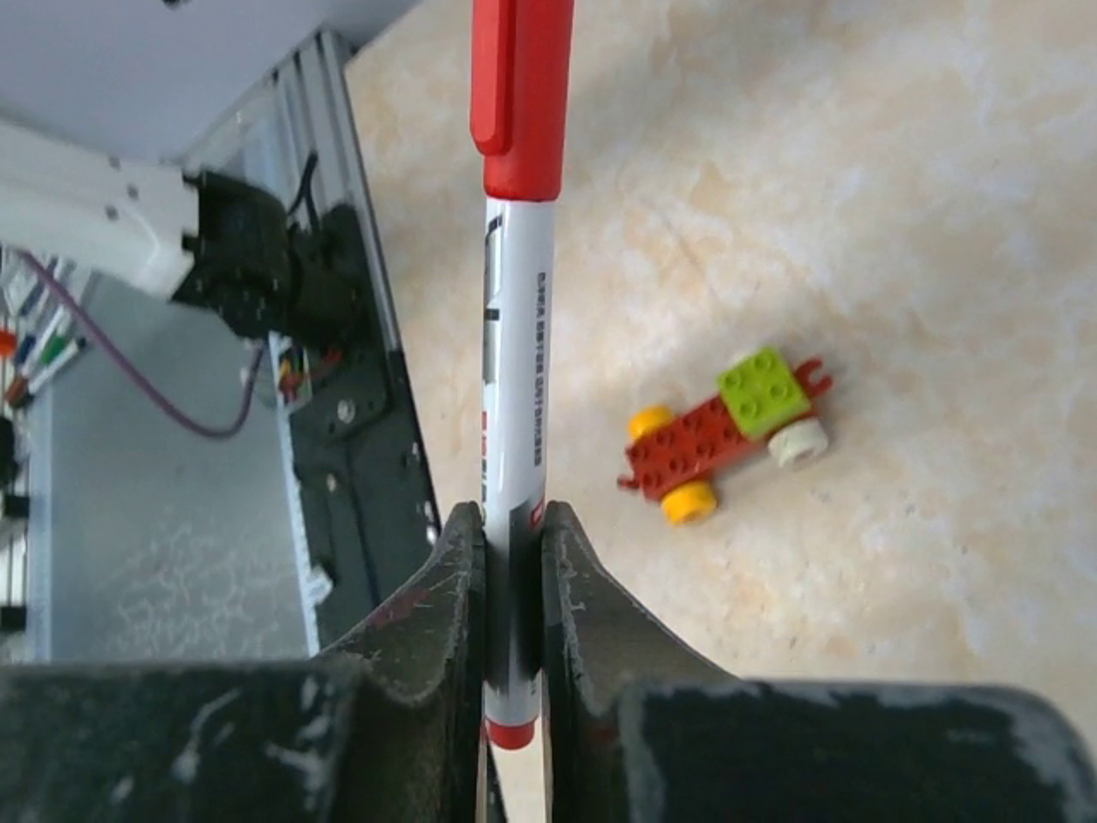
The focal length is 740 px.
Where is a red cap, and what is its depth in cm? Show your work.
Location: (533, 42)
Endpoints: (471, 97), (565, 101)
Apparent span = sqrt((565 - 471)^2 + (101 - 97)^2) = 94 px
Real span ≈ 1.2 cm
Distance = focal length * real span / apparent span = 740 * 1.2 / 94 = 9.4 cm
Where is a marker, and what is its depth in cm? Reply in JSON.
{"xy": [523, 158], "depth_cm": 9.8}
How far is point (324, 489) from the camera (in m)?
0.547
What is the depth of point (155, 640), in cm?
61.5
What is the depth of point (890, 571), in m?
0.344
